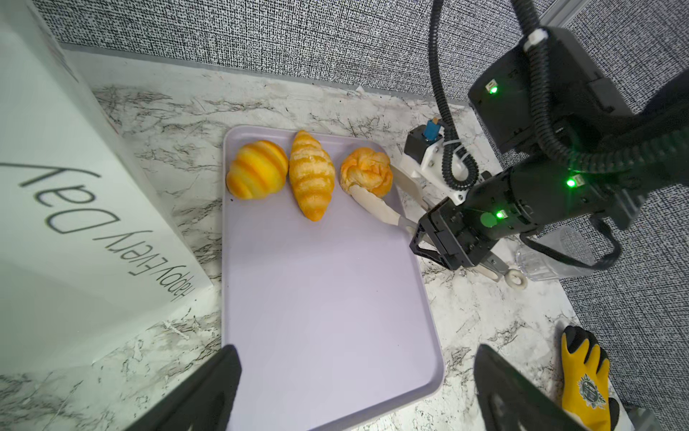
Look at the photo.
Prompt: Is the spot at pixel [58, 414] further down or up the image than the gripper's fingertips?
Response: down

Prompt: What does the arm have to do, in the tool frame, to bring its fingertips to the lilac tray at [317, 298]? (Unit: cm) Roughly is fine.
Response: 5 cm to the left / 13 cm down / 17 cm forward

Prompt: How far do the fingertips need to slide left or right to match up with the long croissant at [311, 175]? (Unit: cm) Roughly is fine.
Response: 5 cm to the left

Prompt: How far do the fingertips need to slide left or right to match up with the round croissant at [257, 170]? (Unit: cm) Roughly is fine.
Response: 12 cm to the left

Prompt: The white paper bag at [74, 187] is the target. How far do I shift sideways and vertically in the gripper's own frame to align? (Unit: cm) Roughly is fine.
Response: 10 cm to the left / 6 cm up

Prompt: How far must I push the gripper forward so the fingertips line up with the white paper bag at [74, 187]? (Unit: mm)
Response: 22 mm

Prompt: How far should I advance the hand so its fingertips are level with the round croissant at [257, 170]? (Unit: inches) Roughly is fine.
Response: 9 in

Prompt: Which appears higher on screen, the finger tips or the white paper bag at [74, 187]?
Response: the white paper bag at [74, 187]

